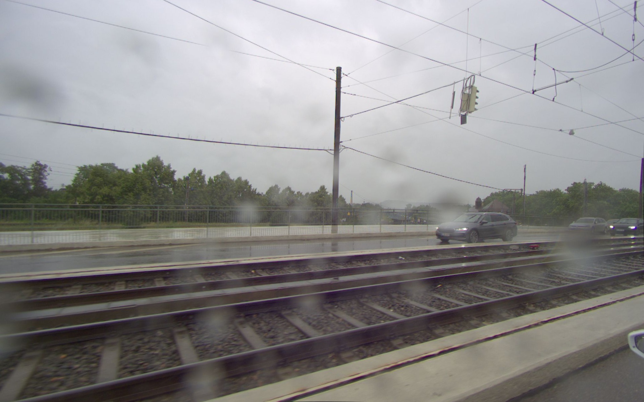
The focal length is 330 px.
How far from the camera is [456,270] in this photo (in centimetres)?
755

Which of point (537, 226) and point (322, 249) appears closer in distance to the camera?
point (322, 249)

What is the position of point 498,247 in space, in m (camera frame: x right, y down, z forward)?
(6.28, 1.53, 11.92)

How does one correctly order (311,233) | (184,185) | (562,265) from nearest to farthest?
(562,265) < (311,233) < (184,185)

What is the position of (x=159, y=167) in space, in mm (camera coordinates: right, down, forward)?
(-29635, -6209, 59305)

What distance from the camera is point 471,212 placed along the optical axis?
103 feet

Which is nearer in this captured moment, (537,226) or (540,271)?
(540,271)

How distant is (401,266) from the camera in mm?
7053

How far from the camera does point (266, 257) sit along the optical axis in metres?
8.55

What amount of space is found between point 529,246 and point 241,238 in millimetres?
12214

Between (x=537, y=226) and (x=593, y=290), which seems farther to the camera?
(x=537, y=226)

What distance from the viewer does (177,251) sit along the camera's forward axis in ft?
46.7

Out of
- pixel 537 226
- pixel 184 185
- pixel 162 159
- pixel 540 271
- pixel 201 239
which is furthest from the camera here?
pixel 184 185

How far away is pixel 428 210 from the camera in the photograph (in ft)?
93.3

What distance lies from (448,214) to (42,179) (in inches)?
3237

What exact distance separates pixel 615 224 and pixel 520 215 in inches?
354

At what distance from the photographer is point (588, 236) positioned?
17.8 m

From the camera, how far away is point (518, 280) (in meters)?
6.86

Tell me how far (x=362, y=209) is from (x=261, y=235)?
10688 mm

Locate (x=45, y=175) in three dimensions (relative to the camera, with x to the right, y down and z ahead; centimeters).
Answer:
(-6049, -591, 7152)

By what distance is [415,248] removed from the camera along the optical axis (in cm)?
1037

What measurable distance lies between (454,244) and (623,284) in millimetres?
5932

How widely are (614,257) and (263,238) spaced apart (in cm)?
1327
